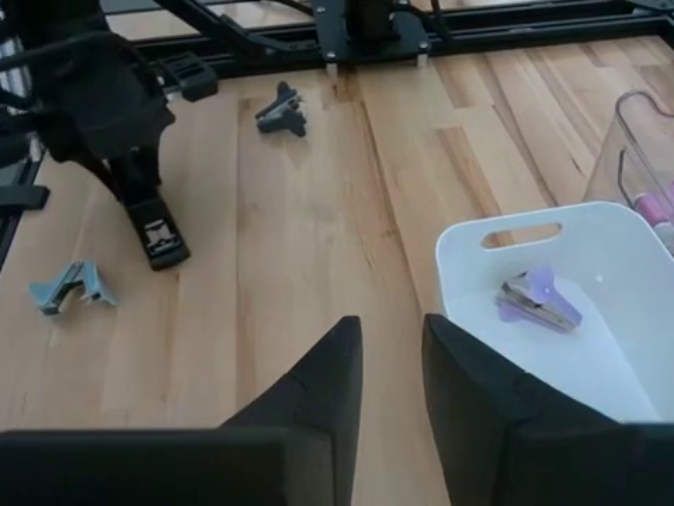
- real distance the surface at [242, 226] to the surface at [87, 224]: 140mm
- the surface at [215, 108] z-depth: 504mm
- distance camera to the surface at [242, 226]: 401mm
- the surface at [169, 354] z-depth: 331mm
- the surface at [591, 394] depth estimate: 294mm
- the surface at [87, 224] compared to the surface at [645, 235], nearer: the surface at [645, 235]
